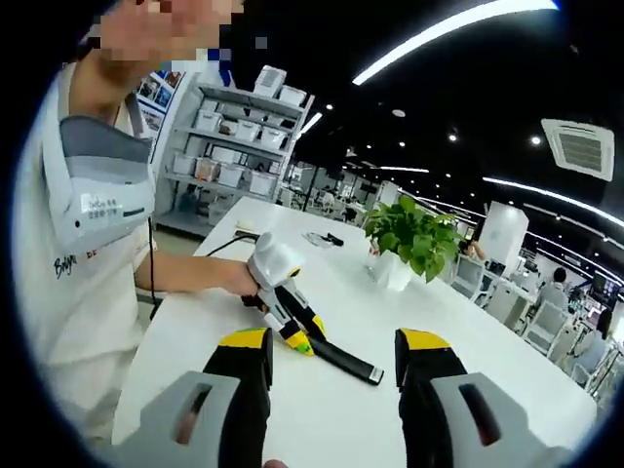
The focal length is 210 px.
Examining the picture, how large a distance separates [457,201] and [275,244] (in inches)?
246.98

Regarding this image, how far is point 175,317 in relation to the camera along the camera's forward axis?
24.4cm

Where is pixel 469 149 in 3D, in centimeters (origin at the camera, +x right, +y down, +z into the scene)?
(269.0, -172.2, 298.0)

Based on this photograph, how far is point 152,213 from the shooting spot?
1.775 meters

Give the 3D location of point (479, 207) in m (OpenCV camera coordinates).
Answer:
(4.256, -0.919, 4.640)

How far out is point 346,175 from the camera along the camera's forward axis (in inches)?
220.93

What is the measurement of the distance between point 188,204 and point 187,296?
314.5 cm

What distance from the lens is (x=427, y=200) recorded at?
516.5cm

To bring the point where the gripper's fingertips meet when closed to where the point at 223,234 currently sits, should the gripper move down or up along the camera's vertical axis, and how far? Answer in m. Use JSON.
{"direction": "up", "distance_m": 0.074}

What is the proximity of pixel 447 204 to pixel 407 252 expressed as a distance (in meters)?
5.469

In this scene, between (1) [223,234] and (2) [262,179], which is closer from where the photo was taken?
(1) [223,234]

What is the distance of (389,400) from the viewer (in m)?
0.232

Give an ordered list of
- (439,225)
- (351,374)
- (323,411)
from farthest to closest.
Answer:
(439,225) → (351,374) → (323,411)

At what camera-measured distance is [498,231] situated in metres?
3.606

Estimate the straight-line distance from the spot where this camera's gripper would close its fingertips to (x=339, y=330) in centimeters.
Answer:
29.5

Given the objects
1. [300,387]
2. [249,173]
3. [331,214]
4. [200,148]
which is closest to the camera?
[300,387]

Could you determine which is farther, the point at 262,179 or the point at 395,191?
the point at 395,191

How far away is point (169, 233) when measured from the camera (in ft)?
6.622

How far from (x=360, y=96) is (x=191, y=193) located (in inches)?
131.81

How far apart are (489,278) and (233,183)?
3.747m

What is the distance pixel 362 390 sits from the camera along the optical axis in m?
0.246

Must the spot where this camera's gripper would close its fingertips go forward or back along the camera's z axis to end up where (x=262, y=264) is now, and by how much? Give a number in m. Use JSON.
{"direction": "forward", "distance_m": 0.159}

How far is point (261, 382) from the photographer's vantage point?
0.064 meters

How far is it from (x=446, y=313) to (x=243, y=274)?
2.256ft

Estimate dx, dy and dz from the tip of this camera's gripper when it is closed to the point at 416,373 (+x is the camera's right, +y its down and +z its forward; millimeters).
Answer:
(24, -1, -63)

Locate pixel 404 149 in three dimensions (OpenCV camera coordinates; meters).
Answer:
(1.844, -2.203, 4.459)

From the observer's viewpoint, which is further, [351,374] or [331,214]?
[331,214]
